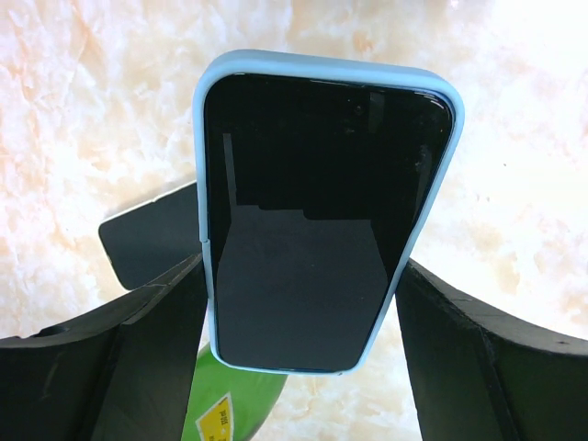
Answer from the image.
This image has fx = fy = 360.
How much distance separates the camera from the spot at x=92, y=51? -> 311 millimetres
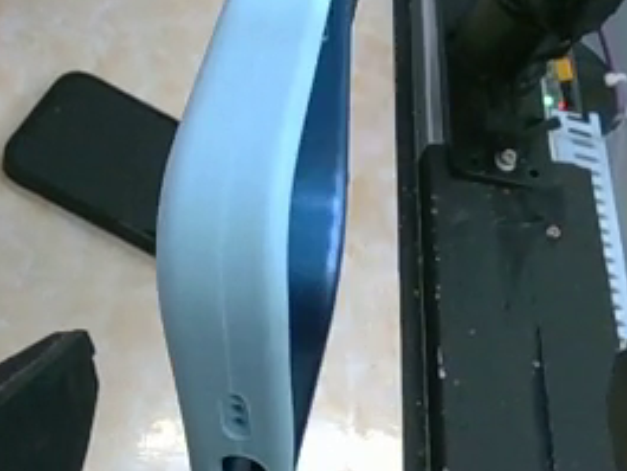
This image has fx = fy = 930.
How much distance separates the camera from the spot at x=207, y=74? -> 97 millimetres
